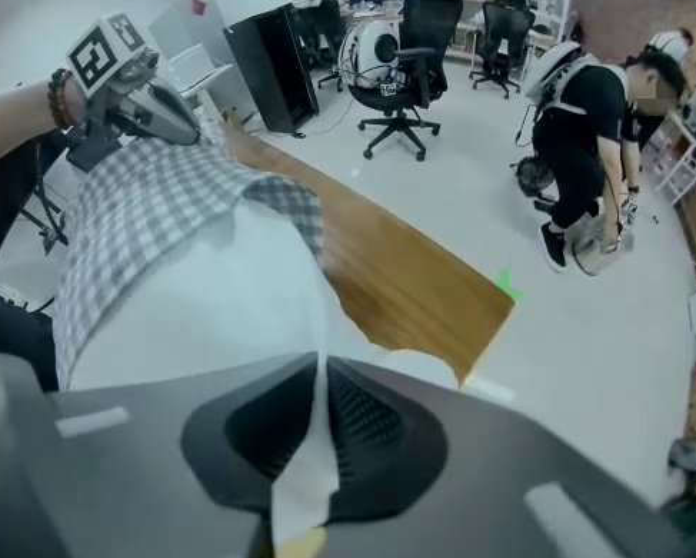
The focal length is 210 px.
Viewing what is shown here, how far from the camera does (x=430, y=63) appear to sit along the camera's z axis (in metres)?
0.789

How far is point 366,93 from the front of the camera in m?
1.029

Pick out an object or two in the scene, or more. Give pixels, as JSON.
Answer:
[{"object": "white pillow", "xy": [229, 302]}, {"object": "checked case", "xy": [143, 216]}]

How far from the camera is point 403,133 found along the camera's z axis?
1417 millimetres

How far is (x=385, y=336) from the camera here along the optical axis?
0.271m

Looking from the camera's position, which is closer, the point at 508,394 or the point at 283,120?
the point at 508,394

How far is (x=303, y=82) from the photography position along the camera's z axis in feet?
4.481

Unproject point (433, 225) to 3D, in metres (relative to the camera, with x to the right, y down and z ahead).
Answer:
(0.456, -0.274, 1.109)

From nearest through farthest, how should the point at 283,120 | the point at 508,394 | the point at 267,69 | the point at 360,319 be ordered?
the point at 360,319
the point at 508,394
the point at 267,69
the point at 283,120

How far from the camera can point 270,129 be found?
5.540ft

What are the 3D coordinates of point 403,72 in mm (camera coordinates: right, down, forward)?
(330, -1118, 887)

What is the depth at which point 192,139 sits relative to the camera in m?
0.200

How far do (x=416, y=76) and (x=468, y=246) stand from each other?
0.941 metres

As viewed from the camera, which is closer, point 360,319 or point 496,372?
point 360,319

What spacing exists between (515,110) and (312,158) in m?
1.924

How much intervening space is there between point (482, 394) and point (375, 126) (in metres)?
1.845

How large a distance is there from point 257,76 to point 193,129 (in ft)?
5.733

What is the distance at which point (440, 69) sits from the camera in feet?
2.776
